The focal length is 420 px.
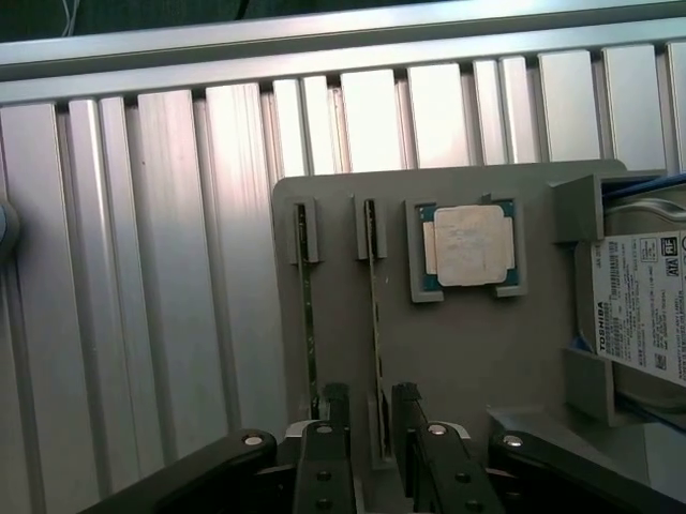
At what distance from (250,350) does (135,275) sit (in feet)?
0.261

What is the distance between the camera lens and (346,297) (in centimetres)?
23.8

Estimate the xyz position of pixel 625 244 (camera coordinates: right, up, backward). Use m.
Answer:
(0.131, 0.008, -0.192)

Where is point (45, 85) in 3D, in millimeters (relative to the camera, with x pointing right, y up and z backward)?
(-172, 103, -242)

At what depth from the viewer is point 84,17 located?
1071 millimetres

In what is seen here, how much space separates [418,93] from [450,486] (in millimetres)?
221

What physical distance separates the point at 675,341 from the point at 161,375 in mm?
252

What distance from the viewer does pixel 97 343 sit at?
0.796ft

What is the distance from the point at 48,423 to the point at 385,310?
0.205m

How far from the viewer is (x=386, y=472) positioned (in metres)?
0.236

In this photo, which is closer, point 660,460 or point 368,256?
point 368,256

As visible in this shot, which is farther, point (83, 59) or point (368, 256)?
point (83, 59)

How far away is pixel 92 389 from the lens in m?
0.243

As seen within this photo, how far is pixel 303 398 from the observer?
0.782 ft

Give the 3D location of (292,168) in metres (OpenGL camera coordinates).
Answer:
(-0.029, 0.054, -0.245)

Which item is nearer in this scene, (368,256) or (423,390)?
(368,256)

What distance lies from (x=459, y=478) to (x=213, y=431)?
19.5 cm

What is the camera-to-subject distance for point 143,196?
24.6cm

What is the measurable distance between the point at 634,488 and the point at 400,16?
0.829 feet

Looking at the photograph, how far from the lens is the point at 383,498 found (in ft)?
0.771

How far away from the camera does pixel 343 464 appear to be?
0.089m
